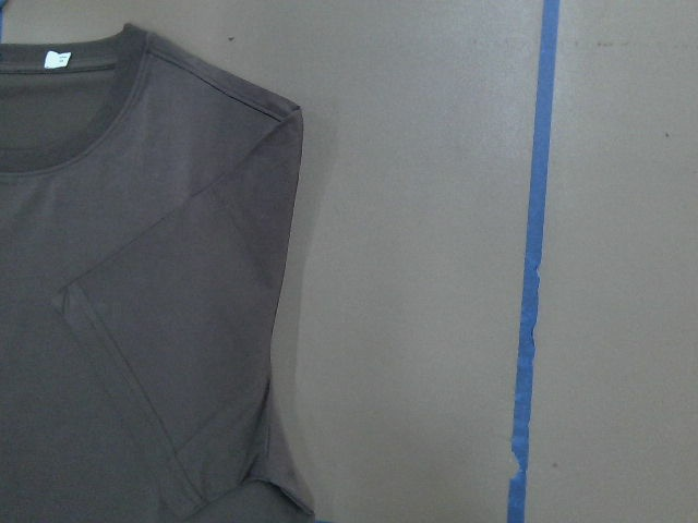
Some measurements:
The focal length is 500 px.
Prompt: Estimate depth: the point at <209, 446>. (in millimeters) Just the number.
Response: 331

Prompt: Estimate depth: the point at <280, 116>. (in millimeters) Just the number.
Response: 346

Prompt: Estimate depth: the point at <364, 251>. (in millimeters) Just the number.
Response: 333

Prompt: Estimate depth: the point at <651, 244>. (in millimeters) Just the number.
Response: 312

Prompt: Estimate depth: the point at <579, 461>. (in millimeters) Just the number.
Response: 306

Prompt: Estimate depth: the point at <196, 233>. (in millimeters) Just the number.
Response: 347

